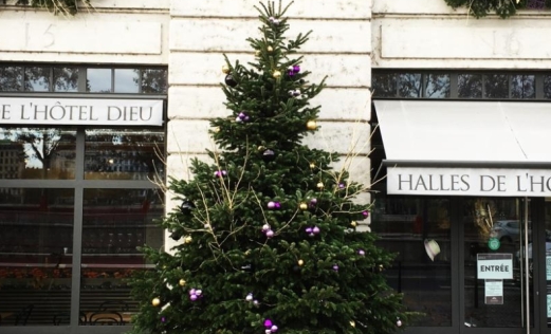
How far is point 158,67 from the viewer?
7.29 meters

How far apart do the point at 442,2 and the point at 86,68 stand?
4195 mm

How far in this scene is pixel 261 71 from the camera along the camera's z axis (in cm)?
630

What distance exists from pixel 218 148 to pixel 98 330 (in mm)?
2575

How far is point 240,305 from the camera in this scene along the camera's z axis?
512cm

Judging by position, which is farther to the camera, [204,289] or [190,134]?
[190,134]

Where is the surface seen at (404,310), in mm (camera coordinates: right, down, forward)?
(1442, 1601, 7056)

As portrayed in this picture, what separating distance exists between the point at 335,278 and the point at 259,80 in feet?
6.07

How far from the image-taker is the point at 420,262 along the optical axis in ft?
24.0

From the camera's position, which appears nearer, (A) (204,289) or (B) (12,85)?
(A) (204,289)

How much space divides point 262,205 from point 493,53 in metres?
3.66

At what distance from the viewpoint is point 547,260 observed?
7.30m

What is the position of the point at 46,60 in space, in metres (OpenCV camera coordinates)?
(-2.59, -1.20, 7.15)

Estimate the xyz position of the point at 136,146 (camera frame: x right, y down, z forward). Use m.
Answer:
(-1.61, -0.24, 7.37)

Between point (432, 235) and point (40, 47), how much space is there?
495 cm

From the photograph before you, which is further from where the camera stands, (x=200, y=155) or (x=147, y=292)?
(x=200, y=155)

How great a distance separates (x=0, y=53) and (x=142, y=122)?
1.82 m

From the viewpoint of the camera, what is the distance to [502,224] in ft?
24.1

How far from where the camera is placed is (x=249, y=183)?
5.44 m

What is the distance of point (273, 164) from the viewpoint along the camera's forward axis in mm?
5550

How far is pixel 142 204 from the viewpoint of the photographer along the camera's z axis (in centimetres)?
733
